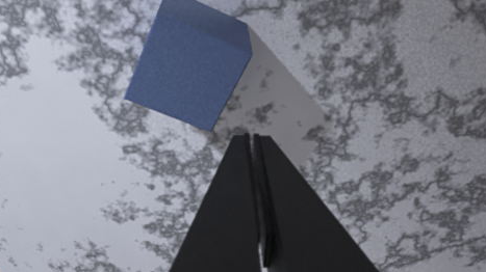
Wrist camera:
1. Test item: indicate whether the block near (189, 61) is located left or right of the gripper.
left
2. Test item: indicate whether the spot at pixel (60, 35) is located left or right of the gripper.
left
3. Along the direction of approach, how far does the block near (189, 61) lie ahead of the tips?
7.9 centimeters
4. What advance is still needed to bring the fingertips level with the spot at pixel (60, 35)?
12.4 centimeters
